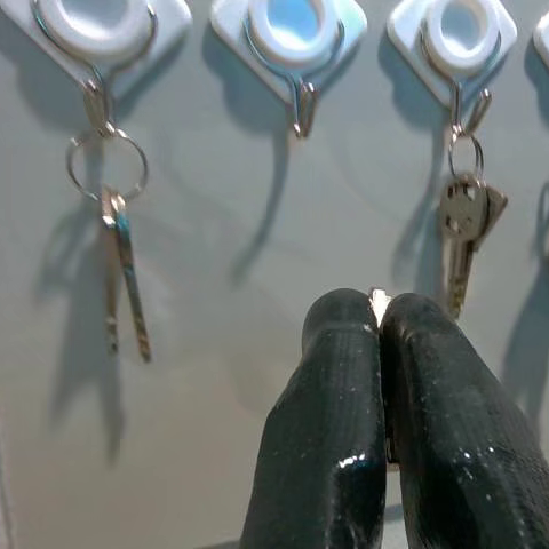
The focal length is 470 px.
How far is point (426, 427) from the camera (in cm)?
6.2
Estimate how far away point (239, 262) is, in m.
0.16
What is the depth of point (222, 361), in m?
0.16
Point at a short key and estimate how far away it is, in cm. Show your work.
Position in the image: (462, 208)
Edges: (463, 173), (463, 301)
Size in pixels = 301 - 173 = 128 px
Real size: about 4.9 cm
Distance = focal length * real size / size in pixels = 470 * 4.9 / 128 = 18.0 cm
